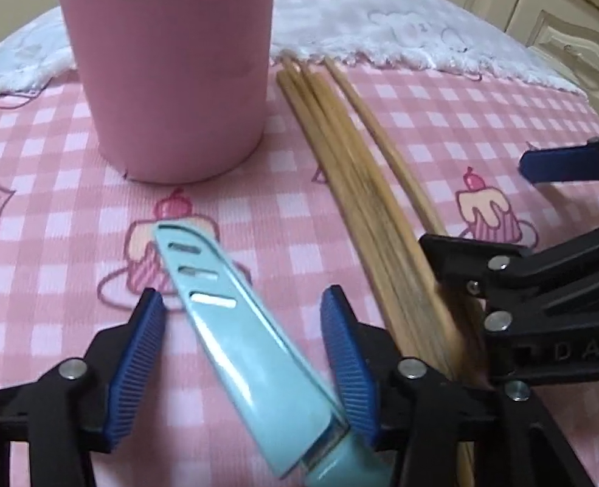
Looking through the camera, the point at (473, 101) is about 216 mm away.
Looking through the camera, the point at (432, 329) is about 130 mm away.
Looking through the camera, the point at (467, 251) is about 123 mm away.
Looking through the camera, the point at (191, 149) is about 135 mm away.
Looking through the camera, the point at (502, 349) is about 83 mm away.
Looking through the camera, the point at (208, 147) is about 138 mm away.
